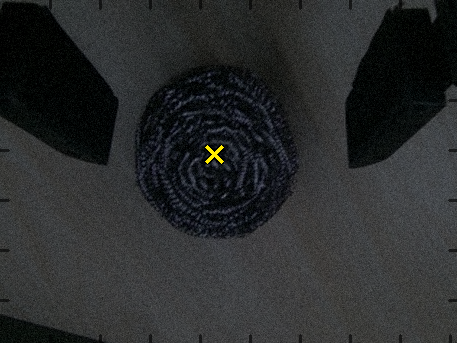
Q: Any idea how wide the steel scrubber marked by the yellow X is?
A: approx. 5.5 cm
